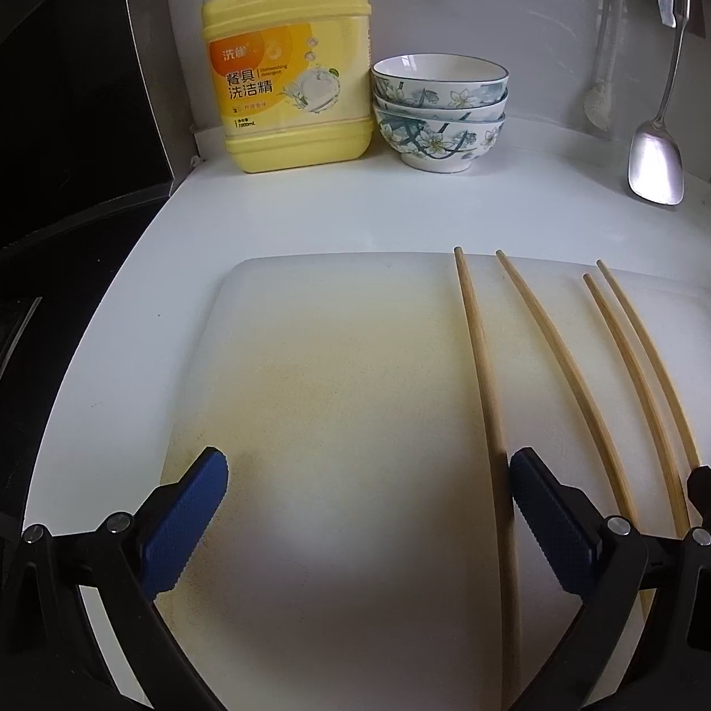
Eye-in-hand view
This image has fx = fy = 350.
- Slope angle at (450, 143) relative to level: 77°
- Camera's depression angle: 55°
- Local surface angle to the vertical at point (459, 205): 90°
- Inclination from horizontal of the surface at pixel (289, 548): 1°
